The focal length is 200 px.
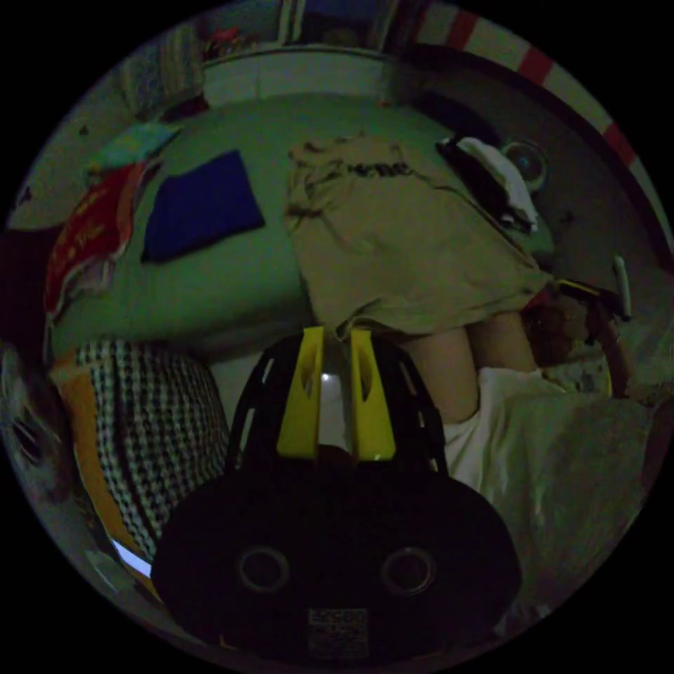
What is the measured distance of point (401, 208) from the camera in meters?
0.461

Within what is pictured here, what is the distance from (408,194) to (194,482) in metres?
1.055

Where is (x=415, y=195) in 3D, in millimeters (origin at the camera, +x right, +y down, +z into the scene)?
(233, -451, 476)

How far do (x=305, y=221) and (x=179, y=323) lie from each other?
38.1 cm

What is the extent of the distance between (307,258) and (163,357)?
1.723 ft

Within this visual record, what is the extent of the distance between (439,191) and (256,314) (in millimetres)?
687

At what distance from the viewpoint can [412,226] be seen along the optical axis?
0.453m

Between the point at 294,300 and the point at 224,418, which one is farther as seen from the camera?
the point at 224,418

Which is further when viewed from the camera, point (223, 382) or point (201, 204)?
point (223, 382)

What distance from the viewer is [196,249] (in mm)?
357

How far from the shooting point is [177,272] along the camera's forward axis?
0.348m

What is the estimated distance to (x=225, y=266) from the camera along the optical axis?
0.375 metres

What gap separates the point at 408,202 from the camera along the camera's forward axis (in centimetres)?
46.8

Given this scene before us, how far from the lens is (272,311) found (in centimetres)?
46.1

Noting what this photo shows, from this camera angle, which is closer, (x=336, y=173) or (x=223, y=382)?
(x=336, y=173)

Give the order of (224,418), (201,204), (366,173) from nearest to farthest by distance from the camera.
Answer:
(201,204)
(366,173)
(224,418)

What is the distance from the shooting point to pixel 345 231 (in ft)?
1.396

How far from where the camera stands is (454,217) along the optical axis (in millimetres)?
472

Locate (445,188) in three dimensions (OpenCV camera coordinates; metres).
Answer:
(0.365, -0.535, 0.496)

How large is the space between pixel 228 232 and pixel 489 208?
82.3 centimetres

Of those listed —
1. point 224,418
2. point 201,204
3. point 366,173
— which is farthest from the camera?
point 224,418

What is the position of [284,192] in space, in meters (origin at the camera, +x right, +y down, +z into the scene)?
(-0.140, -0.389, 0.408)

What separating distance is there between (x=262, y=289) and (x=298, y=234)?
0.149 meters
